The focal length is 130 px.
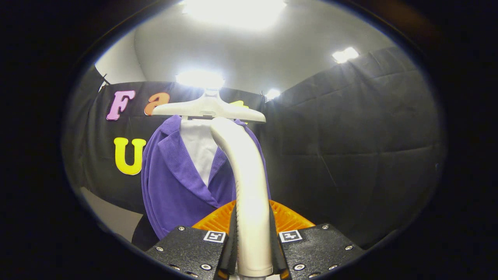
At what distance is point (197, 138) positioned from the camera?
0.33 m

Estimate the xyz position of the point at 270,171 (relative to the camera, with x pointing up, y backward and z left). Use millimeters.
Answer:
(-237, -978, -145)

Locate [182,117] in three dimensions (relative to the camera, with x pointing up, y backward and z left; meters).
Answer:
(0.092, -0.330, 0.207)

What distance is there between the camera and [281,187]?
32.72 inches

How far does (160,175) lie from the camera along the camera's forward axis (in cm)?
25.7

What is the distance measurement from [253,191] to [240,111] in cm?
34.2

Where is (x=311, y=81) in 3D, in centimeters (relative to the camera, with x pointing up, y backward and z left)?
(48.1, -68.3, -38.8)

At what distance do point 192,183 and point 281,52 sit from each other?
239.9 cm

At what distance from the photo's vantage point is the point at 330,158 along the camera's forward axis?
53.5 cm

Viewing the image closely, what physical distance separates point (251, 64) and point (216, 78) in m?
0.91

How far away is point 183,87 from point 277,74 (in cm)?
206.0

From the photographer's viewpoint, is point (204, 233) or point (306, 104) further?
point (306, 104)

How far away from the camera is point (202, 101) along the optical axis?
35.8cm

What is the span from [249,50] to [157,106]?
5.917ft

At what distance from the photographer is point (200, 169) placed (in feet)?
1.01

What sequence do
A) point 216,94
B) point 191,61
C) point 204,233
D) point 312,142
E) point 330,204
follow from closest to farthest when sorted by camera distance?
1. point 204,233
2. point 216,94
3. point 330,204
4. point 312,142
5. point 191,61

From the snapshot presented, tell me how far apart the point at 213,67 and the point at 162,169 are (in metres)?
2.60

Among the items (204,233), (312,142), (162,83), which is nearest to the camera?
(204,233)

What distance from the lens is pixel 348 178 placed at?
424mm

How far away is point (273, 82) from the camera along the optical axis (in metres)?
2.51

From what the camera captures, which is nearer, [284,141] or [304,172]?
[304,172]

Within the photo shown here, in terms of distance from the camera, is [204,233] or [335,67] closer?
[204,233]

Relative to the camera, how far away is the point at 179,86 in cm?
87.5
